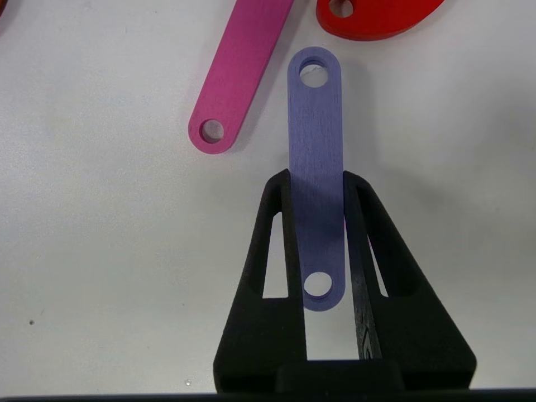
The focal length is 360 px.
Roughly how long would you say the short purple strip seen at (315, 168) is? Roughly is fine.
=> 9 centimeters
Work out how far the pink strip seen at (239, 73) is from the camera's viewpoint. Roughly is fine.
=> 13 centimeters
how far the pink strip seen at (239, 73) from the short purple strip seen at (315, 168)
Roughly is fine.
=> 5 centimeters
